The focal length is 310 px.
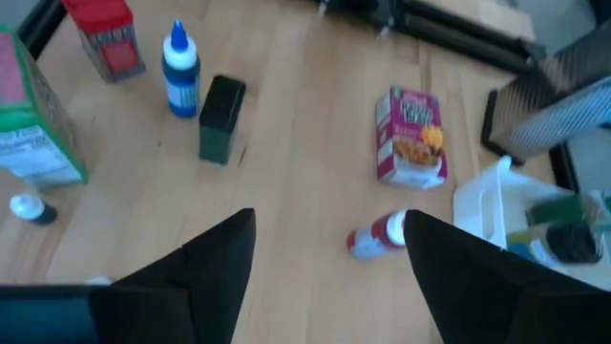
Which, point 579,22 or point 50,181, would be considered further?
point 579,22

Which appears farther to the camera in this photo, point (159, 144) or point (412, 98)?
point (412, 98)

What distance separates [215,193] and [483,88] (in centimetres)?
47.2

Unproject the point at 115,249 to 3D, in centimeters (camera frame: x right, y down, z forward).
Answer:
(-17.4, 7.3, 28.4)

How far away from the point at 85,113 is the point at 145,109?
58 millimetres

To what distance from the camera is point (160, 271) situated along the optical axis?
0.063 m

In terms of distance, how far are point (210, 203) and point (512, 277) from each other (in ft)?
0.976

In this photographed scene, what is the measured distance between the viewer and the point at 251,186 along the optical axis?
0.343 metres

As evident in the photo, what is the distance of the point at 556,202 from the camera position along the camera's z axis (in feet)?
1.306

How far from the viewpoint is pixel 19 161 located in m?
0.226

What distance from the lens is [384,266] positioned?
35.2 centimetres

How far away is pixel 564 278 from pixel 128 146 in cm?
35.3

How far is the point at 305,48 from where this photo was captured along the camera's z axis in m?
0.442

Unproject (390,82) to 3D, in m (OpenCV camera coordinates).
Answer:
(0.130, -0.132, 0.465)

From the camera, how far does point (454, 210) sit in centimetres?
40.5

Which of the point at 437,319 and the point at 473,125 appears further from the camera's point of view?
the point at 473,125

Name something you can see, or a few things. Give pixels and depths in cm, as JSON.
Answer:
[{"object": "dark tin", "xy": [221, 117], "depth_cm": 27.4}, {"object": "blue-capped bottle", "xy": [179, 66], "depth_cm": 27.7}, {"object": "small red-capped bottle", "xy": [376, 234], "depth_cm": 29.1}, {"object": "pink packet", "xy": [410, 134], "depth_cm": 38.2}]

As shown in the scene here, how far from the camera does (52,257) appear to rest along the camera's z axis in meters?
0.268
